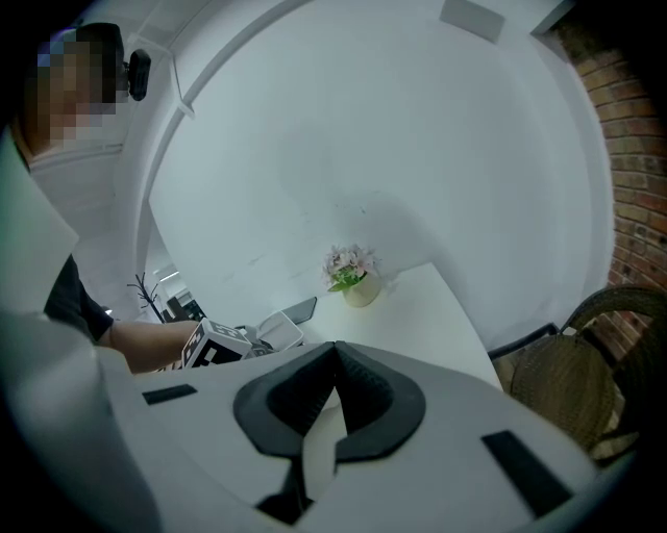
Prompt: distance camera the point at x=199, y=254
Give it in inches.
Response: 34.1 inches.

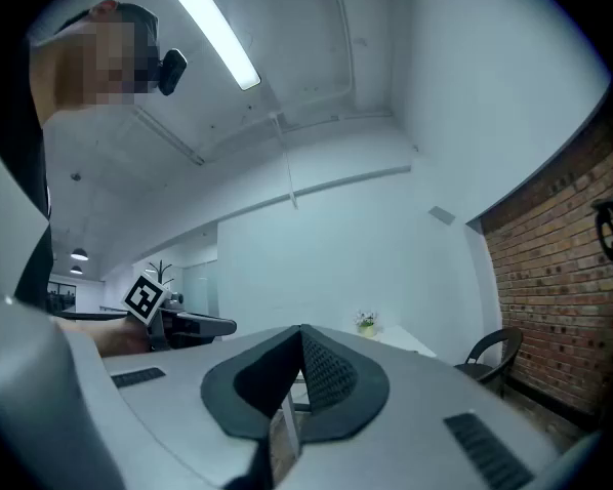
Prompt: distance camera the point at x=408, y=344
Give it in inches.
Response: 27.0 inches.

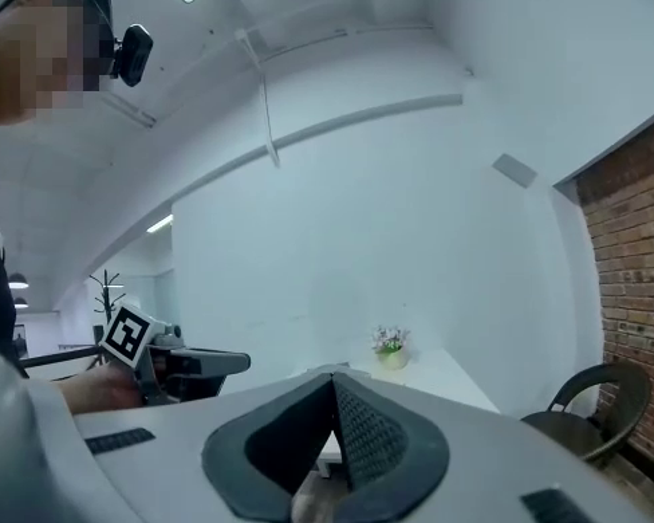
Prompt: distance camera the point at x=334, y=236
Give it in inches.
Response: 42.7 inches.

